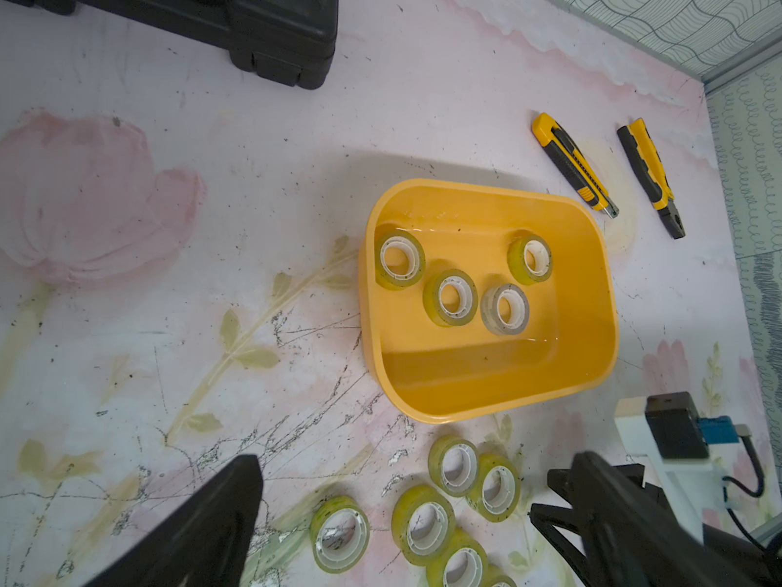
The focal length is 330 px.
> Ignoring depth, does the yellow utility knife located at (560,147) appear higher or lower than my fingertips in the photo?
Higher.
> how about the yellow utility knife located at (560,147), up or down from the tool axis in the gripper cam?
Up.
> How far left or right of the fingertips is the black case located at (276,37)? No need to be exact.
Left by 10cm.
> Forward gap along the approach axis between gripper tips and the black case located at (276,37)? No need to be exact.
22cm.
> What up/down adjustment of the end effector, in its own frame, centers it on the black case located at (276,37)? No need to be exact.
Up by 13cm.
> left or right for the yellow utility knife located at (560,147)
Right.
